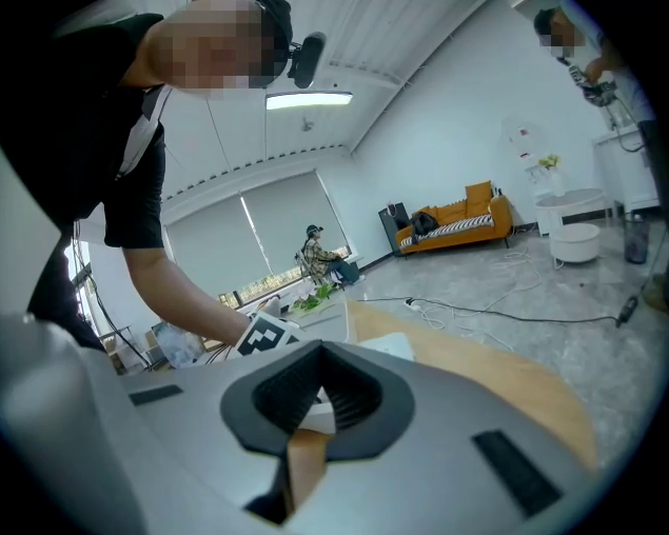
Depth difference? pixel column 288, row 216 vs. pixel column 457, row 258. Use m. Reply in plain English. Close to 1.37 meters.
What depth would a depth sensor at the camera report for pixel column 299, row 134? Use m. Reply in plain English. Somewhere near 2.42 meters.
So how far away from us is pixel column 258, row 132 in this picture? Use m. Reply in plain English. 1.93 meters.
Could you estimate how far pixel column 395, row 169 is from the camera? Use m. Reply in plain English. It's 2.82 meters away.
